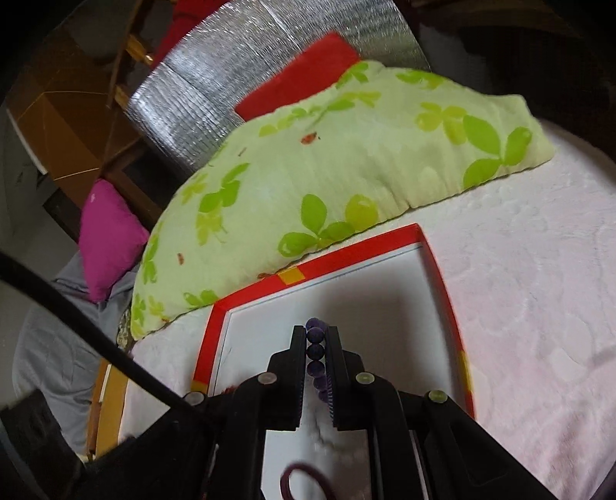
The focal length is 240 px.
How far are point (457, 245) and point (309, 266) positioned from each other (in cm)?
14.7

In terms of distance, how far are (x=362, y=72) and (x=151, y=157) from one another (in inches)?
34.34

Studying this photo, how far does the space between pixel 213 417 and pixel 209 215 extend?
29.0 centimetres

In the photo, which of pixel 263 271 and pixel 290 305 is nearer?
pixel 290 305

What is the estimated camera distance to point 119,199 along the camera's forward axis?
23.49 inches

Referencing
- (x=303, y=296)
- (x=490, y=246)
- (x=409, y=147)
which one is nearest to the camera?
(x=490, y=246)

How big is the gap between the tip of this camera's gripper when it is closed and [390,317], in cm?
7.9

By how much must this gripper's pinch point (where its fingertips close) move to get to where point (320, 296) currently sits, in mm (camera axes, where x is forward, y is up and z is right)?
(104, 11, 6)

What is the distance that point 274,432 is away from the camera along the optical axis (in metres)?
0.169

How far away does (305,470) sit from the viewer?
13.3cm

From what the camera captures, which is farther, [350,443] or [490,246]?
[490,246]

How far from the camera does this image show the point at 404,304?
7.05 inches

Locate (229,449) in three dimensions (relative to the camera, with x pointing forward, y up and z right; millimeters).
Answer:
(45, -46, -21)

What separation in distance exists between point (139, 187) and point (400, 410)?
100.5cm

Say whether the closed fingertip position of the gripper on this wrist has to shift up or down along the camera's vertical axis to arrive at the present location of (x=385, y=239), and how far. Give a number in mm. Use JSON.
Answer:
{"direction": "up", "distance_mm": 64}

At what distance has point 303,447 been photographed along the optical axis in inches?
5.83

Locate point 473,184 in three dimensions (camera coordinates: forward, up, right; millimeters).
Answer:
(198, 92, 172)

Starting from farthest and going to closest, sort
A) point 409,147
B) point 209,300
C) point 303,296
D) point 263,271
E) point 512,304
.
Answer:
point 209,300, point 263,271, point 303,296, point 409,147, point 512,304

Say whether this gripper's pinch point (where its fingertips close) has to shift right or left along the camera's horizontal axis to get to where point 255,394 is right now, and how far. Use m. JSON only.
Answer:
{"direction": "left", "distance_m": 0.021}

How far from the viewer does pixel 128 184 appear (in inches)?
25.34

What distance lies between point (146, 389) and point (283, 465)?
16.4cm

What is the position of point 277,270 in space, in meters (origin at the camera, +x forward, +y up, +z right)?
(0.292, -0.001, -0.044)

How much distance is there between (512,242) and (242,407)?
0.231 metres

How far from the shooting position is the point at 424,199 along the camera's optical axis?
8.67 inches

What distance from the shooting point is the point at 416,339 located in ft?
0.517

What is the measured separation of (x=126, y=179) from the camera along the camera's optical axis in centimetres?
63.4
